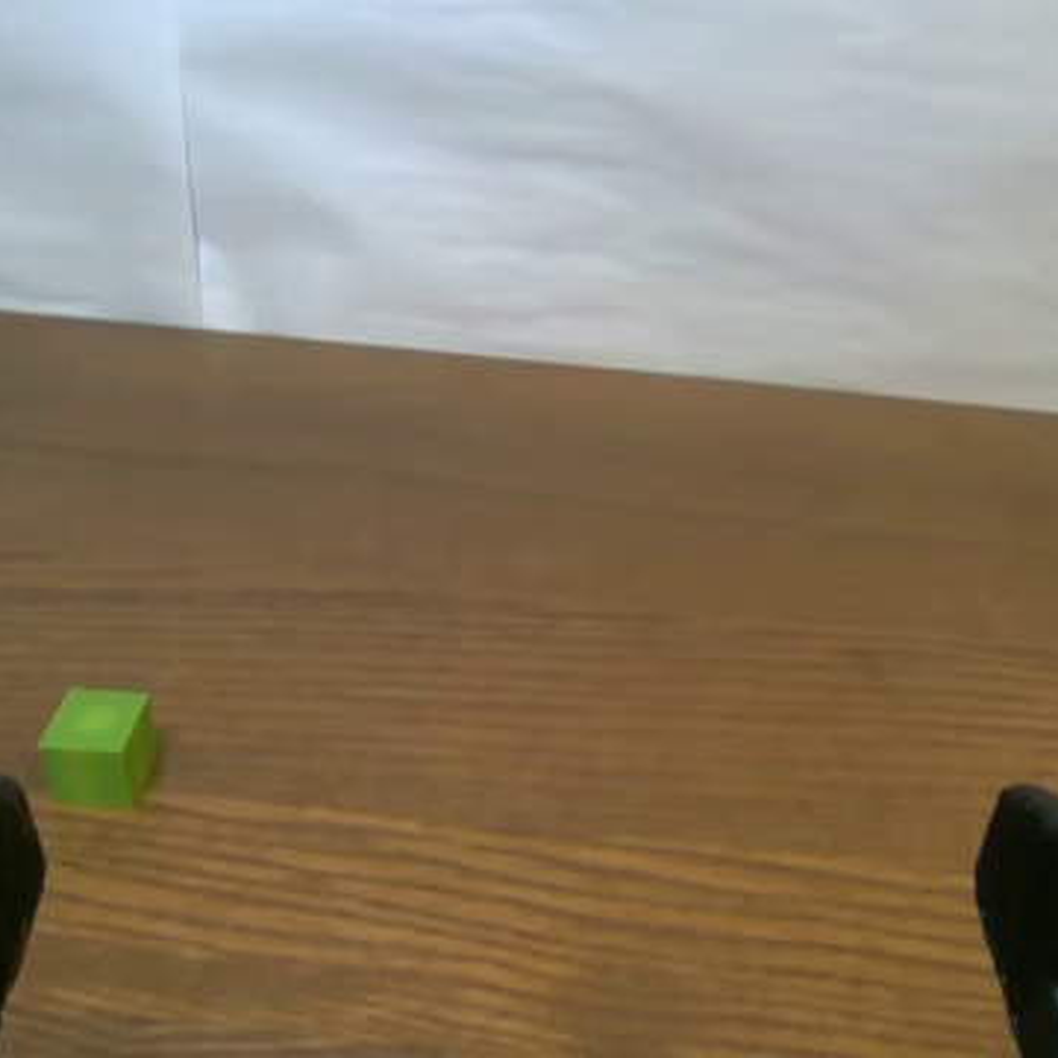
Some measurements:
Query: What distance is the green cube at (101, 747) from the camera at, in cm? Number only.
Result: 29.5
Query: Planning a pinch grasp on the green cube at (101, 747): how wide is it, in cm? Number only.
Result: 3.4
